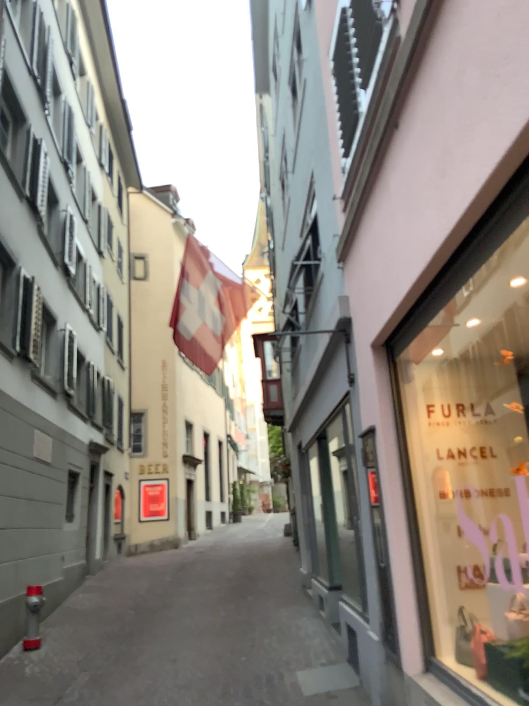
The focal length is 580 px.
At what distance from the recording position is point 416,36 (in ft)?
9.09

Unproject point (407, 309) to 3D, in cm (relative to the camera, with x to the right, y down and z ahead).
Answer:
(85, -25, 344)

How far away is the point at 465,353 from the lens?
13.3 ft

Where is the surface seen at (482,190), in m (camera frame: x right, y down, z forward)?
(0.82, -0.61, 2.20)

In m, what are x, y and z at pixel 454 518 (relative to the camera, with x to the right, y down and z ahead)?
(1.26, 1.12, 3.86)

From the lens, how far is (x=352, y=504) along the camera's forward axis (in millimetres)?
4918

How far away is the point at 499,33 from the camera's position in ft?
6.49

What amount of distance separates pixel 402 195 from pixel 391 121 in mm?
466

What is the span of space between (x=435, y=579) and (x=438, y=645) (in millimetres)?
395

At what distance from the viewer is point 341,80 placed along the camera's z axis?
4109 mm

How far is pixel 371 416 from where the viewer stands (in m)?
4.19

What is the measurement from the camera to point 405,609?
3689mm

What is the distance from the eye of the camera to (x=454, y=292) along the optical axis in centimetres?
297

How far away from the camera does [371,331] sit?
12.7 ft

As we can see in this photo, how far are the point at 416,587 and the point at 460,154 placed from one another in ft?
8.88
